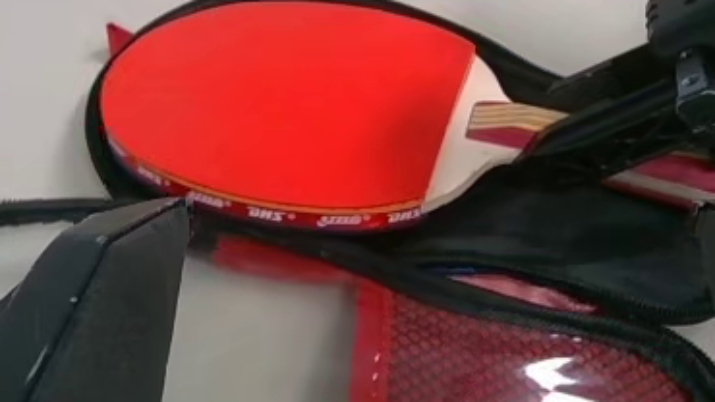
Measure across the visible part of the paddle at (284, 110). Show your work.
Real span ≈ 16.5 cm
Endpoints: (101, 94), (536, 134)
Span in the image = √((536 − 101)² + (134 − 94)²) = 437 px
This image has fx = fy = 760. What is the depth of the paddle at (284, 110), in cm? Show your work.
Distance from the camera = focal length × real span / span in the image = 760 × 16.5 / 437 = 28.7 cm
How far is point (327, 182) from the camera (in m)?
0.27
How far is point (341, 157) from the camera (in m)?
0.28
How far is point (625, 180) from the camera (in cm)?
28.2
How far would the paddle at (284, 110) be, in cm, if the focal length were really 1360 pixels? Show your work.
Distance from the camera = focal length × real span / span in the image = 1360 × 16.5 / 437 = 51.4 cm
